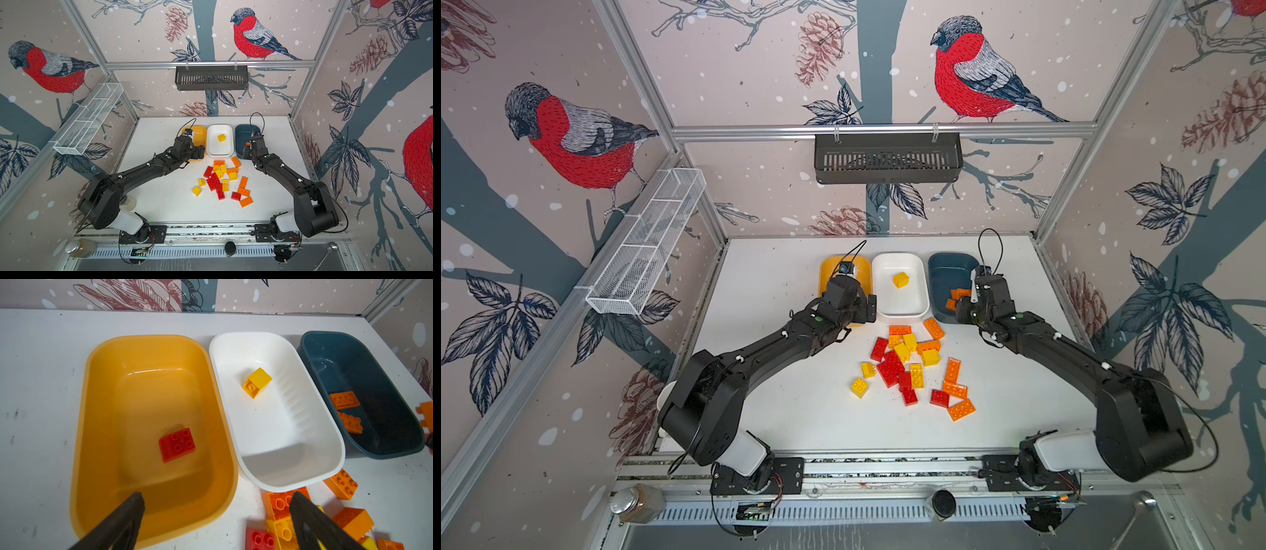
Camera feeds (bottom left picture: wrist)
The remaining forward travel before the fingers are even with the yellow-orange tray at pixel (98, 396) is 4.9 inches.
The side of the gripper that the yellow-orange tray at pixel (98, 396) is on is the left.
